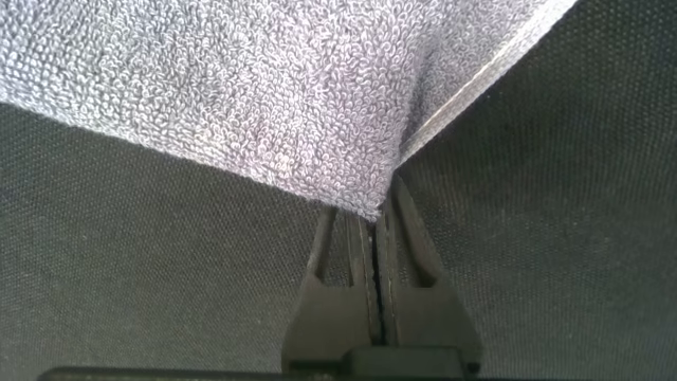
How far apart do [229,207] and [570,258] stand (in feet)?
0.457

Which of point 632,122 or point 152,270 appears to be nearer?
point 632,122

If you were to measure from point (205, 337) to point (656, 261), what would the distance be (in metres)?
0.203

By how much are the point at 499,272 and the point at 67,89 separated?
0.171m

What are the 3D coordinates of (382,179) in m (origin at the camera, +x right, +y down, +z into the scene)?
(0.015, -0.005, 0.112)

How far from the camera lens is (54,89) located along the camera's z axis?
4.18 inches

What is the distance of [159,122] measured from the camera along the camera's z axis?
0.366ft

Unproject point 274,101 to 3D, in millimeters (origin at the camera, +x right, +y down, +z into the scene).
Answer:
(-19, -29, 109)

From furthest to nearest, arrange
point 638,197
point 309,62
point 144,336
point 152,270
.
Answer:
point 144,336 > point 152,270 > point 638,197 > point 309,62

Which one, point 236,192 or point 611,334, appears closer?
point 236,192

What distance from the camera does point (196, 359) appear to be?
0.583ft

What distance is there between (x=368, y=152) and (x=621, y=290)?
0.132 metres

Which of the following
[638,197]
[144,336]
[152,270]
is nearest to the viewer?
[638,197]

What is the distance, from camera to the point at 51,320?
6.50 inches

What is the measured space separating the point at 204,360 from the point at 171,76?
0.144m

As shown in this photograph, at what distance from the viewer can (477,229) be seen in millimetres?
134

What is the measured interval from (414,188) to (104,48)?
0.357 feet

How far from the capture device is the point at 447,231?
134 millimetres

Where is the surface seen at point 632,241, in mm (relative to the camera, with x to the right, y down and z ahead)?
(118, 19, 135)

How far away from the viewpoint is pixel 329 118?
0.356ft

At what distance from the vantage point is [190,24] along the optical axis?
0.099 m

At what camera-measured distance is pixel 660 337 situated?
6.35 inches
